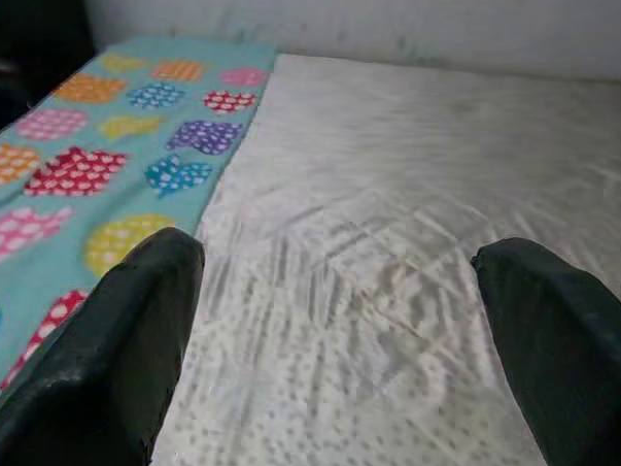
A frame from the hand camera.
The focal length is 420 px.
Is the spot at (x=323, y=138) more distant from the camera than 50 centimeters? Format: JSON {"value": true}
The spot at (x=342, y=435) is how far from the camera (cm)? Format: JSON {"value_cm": 42.0}
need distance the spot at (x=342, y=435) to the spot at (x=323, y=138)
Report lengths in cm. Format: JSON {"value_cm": 62.6}
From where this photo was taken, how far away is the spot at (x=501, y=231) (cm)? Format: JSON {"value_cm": 69.4}
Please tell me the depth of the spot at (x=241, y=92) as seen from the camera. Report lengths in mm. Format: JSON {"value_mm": 1040}
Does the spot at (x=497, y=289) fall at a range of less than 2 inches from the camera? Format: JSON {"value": false}
